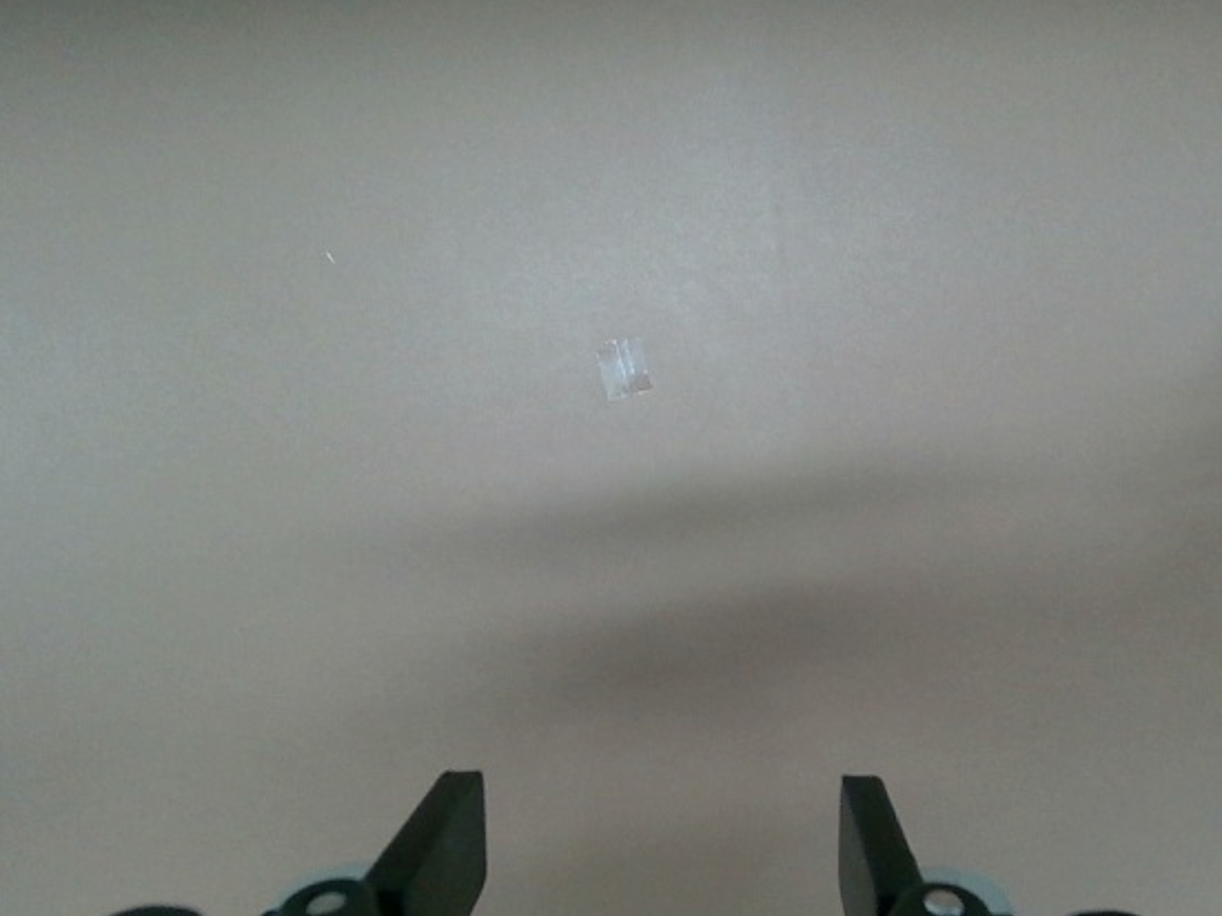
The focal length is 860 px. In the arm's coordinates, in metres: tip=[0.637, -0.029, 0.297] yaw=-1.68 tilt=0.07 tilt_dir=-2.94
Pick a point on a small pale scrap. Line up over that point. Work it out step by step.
Small pale scrap: pixel (624, 355)
Where the gripper would land: (684, 513)
Error right in the picture ≈ -0.029 m
Error up in the picture ≈ 0.084 m
Picture right, in the arm's axes = (cos(yaw), sin(yaw)) = (cos(-1.68), sin(-1.68)) = (-0.109, -0.994)
Picture up, in the arm's axes = (-sin(yaw), cos(yaw)) = (0.994, -0.109)
Move = error right × picture right + error up × picture up = -0.029 × (-0.109, -0.994) + 0.084 × (0.994, -0.109) = (0.087, 0.020) m
New position = tip + move = (0.637, -0.029) + (0.087, 0.020) = (0.724, -0.009) m
Distance to move = √(0.087² + 0.020²) = 0.089 m
Lined up before the move (within 0.02 m)? 0.089 ≥ 0.02, so no
